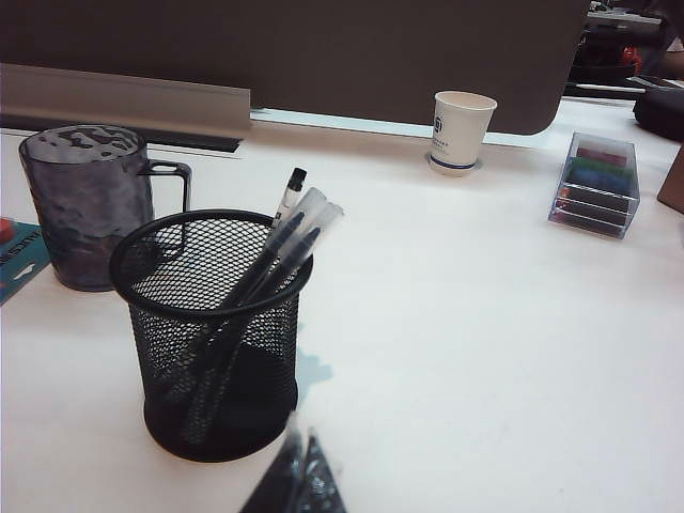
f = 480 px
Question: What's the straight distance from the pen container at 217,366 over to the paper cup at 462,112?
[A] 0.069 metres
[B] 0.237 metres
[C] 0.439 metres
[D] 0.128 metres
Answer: C

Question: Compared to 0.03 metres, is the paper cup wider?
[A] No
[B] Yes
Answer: B

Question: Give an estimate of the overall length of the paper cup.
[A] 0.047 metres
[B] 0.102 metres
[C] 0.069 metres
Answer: B

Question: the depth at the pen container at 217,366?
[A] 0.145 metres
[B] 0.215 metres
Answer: B

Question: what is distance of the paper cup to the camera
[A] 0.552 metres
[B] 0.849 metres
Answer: A

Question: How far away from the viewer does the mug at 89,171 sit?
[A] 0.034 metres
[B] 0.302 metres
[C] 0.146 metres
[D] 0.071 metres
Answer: B

